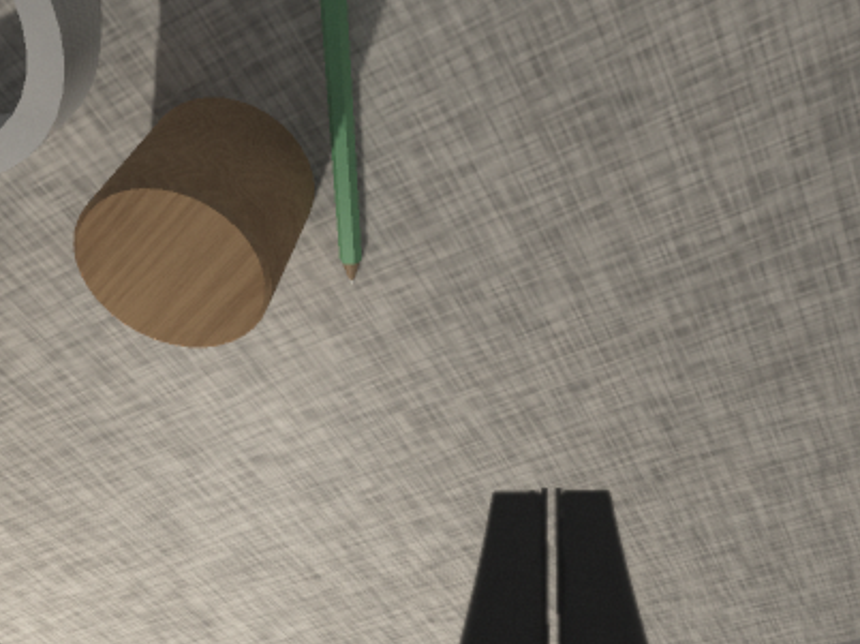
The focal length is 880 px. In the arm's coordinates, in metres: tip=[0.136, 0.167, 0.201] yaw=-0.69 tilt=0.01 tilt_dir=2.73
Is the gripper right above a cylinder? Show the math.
Cylinder: at (197, 223)
Where the gripper would land: (553, 60)
Offset right in the image ≈ -0.089 m
Offset up in the image ≈ -0.019 m
Image right, in the arm's axes = (cos(yaw), sin(yaw)) = (cos(-0.69), sin(-0.69)) = (0.771, -0.637)
Image up, in the arm's axes = (-sin(yaw), cos(yaw)) = (0.637, 0.771)
Move = offset right × image right + offset up × image up = -0.089 × (0.771, -0.637) + (-0.019) × (0.637, 0.771) = (-0.081, 0.042) m
New position = tip + move = (0.136, 0.167) + (-0.081, 0.042) = (0.055, 0.209) m
Distance to move = √((-0.081)² + 0.042²) = 0.091 m
Lined up (within 0.02 m)? 0.091 ≥ 0.02, so no
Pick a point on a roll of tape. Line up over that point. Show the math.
Roll of tape: at (52, 35)
Where the gripper would land: (553, 60)
Offset right in the image ≈ -0.127 m
Offset up in the image ≈ 0.017 m
Image right, in the arm's axes = (cos(yaw), sin(yaw)) = (cos(-0.69), sin(-0.69)) = (0.771, -0.637)
Image up, in the arm's axes = (-sin(yaw), cos(yaw)) = (0.637, 0.771)
Move = offset right × image right + offset up × image up = -0.127 × (0.771, -0.637) + 0.017 × (0.637, 0.771) = (-0.087, 0.094) m
New position = tip + move = (0.136, 0.167) + (-0.087, 0.094) = (0.049, 0.261) m
Distance to move = √((-0.087)² + 0.094²) = 0.128 m
Lined up to begin with (within 0.02 m)? 0.128 ≥ 0.02, so no
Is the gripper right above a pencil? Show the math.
Pencil: at (336, 63)
Where the gripper would land: (553, 60)
Offset right in the image ≈ -0.060 m
Offset up in the image ≈ 0.002 m
Image right, in the arm's axes = (cos(yaw), sin(yaw)) = (cos(-0.69), sin(-0.69)) = (0.771, -0.637)
Image up, in the arm's axes = (-sin(yaw), cos(yaw)) = (0.637, 0.771)
Move = offset right × image right + offset up × image up = -0.060 × (0.771, -0.637) + 0.002 × (0.637, 0.771) = (-0.045, 0.040) m
New position = tip + move = (0.136, 0.167) + (-0.045, 0.040) = (0.091, 0.207) m
Distance to move = √((-0.045)² + 0.040²) = 0.060 m
Lined up (within 0.02 m)? 0.060 ≥ 0.02, so no
